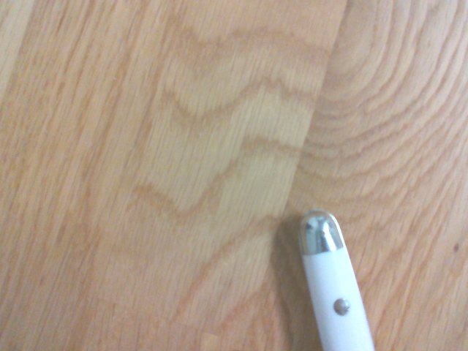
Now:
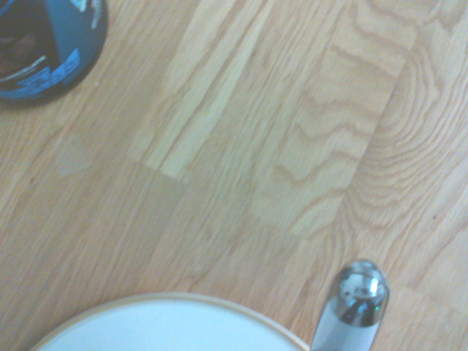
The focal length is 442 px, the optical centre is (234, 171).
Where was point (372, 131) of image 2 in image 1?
[318, 86]
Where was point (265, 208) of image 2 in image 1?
[122, 280]
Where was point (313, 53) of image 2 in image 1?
out of view
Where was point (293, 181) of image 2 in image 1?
[173, 214]
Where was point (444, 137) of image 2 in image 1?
[458, 82]
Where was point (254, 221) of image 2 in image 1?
[101, 311]
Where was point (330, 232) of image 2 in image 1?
[262, 308]
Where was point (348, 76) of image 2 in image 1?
out of view
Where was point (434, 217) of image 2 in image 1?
[457, 245]
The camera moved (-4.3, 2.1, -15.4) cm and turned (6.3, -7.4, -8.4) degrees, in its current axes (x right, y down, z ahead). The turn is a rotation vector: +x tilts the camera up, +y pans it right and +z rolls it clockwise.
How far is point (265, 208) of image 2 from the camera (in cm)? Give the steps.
In image 1: (122, 280)
Lens distortion: small
Corrected for the turn = (122, 280) rotated by (-6.3, 7.4, 8.4) degrees = (160, 316)
Parallax in y = 316 - 208 = 108 px
Pixels from centre = 316 - 171 = 145 px
Depth = (focal length × move down - pixels from centre × move ahead) / parallax = (442 × 2.1 - 145 × (-15.4)) / 108 = (928.2 - (-2233)) / 108 = 3161.2 / 108 = 29.3 cm
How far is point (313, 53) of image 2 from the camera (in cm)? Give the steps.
In image 1: out of view, so can't triangulate
Depth by eye ≈ 30.3 cm
